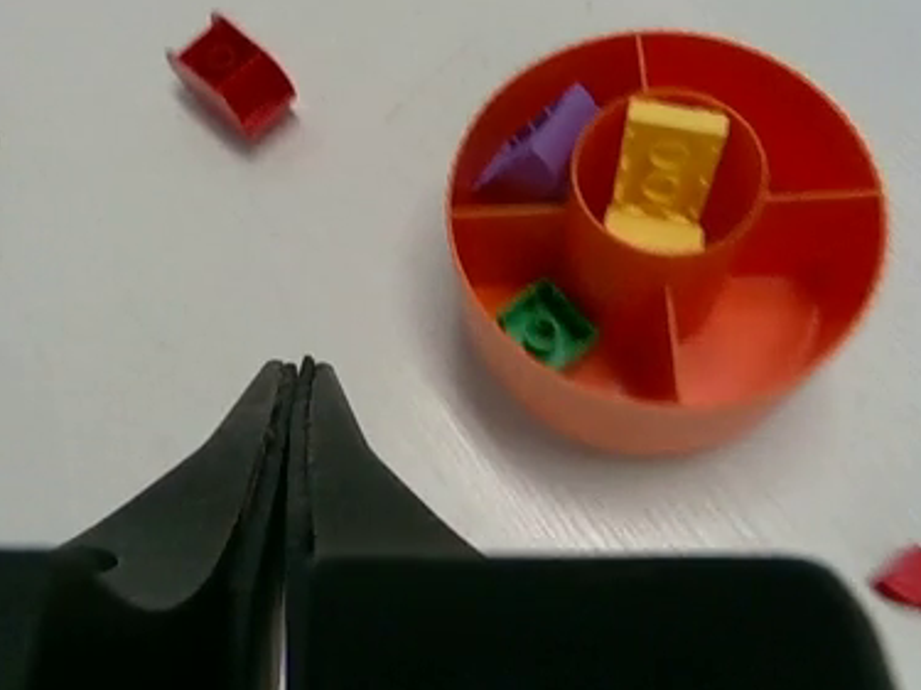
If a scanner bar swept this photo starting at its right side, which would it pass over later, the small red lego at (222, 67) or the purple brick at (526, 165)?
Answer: the small red lego
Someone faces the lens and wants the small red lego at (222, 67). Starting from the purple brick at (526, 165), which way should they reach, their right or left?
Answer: right
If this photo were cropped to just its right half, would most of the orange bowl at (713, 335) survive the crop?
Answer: yes
